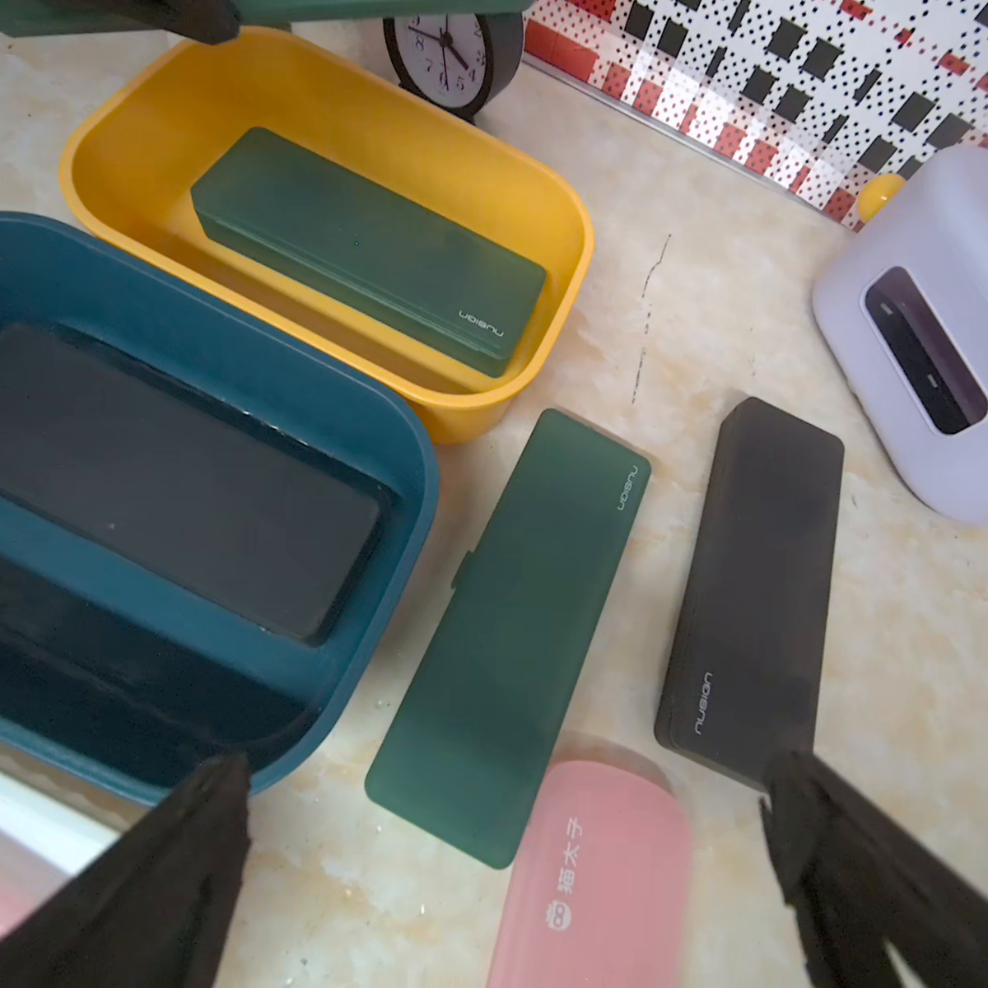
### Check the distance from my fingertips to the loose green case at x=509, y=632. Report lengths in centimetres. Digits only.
16.8

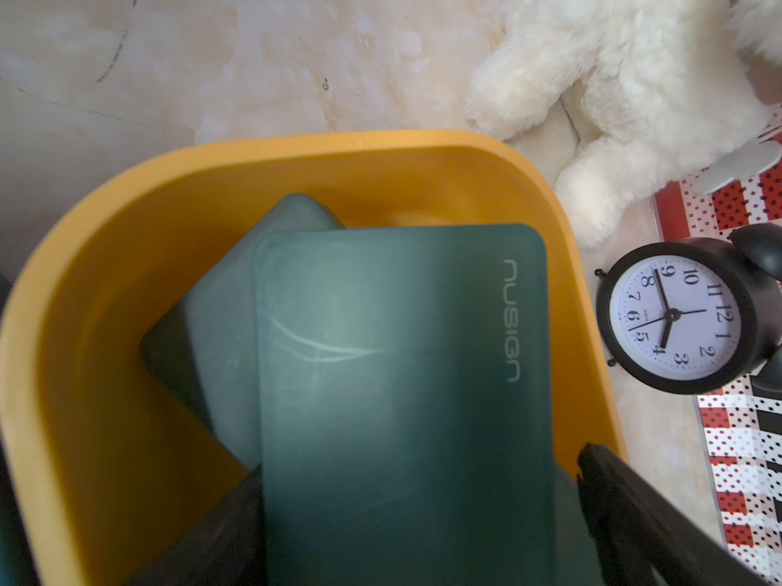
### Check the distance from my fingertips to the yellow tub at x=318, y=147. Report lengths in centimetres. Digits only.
9.6

